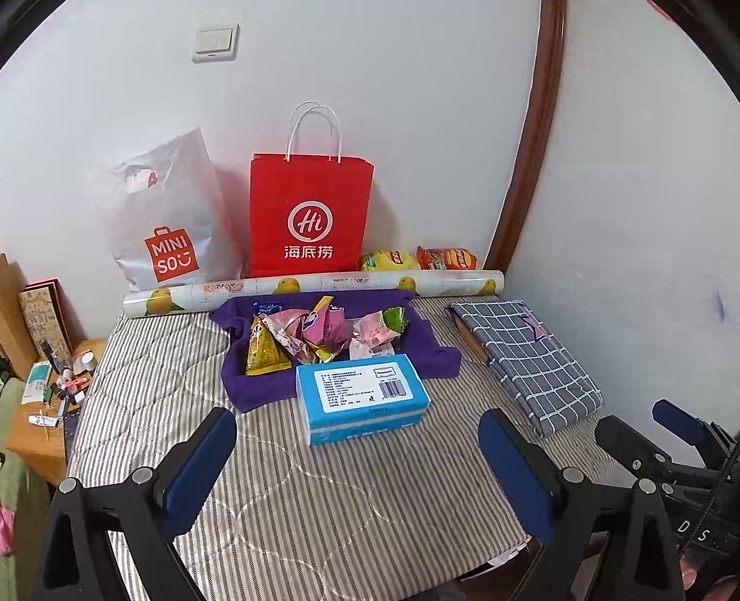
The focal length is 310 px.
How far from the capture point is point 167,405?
337mm

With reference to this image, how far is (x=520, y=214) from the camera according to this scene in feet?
2.59

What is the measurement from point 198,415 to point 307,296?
29.6 cm

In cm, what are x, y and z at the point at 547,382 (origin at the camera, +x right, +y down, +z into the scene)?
(32.8, 14.4, 47.9)

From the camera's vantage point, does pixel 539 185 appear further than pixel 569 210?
Yes

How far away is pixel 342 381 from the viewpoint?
36.5 centimetres

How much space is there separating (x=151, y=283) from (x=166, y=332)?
0.10m

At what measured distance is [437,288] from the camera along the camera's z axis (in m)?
0.68

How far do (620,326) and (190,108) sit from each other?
1.01 m

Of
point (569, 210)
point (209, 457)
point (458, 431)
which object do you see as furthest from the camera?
point (569, 210)

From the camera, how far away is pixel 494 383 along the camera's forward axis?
493mm

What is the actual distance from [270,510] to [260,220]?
1.533 feet

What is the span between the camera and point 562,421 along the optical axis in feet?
1.30

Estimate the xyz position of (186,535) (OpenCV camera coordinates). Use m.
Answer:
(-0.190, 0.242, 0.203)

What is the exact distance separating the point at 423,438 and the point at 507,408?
16.9 centimetres

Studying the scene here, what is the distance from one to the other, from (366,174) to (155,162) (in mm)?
370

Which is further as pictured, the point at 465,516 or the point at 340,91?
the point at 340,91

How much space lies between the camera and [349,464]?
0.33 meters

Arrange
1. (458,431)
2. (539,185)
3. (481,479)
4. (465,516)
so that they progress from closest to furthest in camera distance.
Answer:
(465,516) → (481,479) → (458,431) → (539,185)

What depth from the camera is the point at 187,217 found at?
434 millimetres

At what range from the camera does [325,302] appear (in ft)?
1.51

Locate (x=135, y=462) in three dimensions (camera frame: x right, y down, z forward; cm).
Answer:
(-28.7, 19.2, 25.1)
